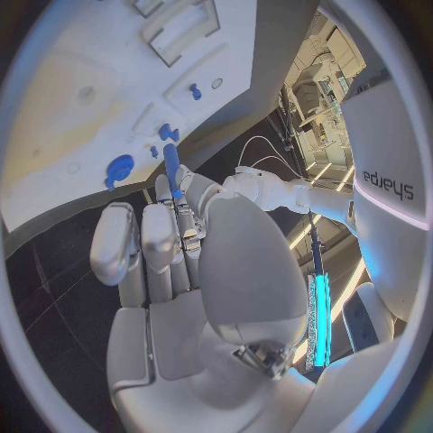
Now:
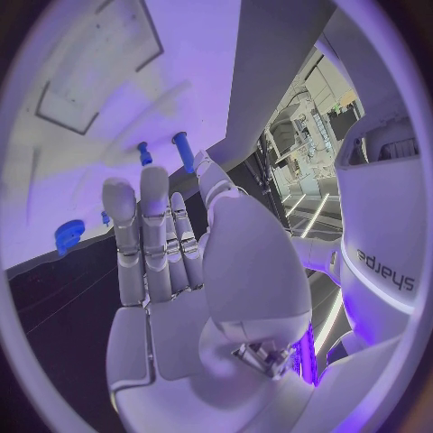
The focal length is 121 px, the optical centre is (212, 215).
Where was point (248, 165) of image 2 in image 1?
[270, 122]
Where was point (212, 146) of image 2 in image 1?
[239, 95]
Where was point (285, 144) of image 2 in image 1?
[309, 106]
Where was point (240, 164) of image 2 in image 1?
[262, 120]
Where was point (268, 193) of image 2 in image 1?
[291, 150]
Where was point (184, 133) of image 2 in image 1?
[220, 80]
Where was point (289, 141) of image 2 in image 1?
[312, 102]
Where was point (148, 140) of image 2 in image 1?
[196, 82]
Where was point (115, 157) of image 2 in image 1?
[173, 93]
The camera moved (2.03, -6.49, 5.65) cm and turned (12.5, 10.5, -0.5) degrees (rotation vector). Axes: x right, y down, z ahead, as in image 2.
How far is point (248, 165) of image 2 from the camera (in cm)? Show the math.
In image 1: (270, 122)
Lens distortion: too large to triangulate
Depth ≈ 68.1 cm
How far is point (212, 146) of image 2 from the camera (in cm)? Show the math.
In image 1: (239, 95)
Lens distortion: too large to triangulate
Depth ≈ 25.5 cm
